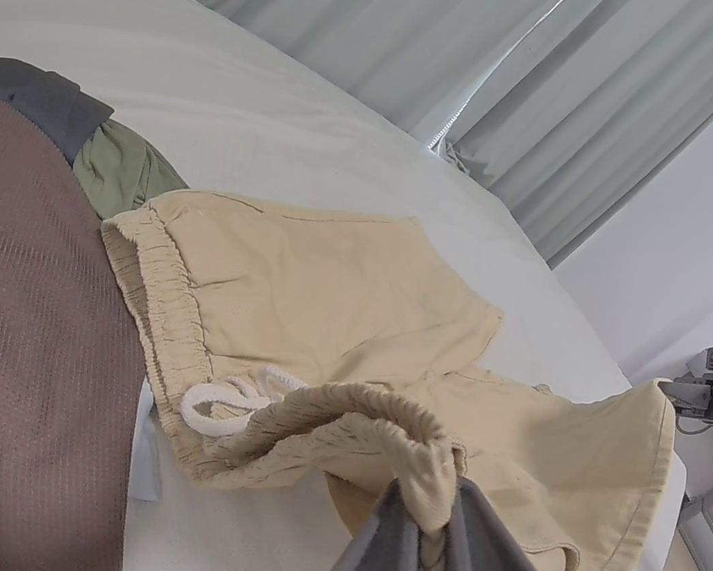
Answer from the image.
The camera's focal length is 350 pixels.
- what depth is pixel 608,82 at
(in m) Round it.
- Roughly 1.22 metres from the viewpoint.
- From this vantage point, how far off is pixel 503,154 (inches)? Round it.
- 58 inches from the camera.
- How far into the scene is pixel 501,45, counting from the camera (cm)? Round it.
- The depth is 107 centimetres.
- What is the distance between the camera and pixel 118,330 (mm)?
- The camera is 182 millimetres from pixel 118,330.
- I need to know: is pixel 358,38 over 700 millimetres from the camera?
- Yes.
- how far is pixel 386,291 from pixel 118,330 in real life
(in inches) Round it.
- Around 10 inches.
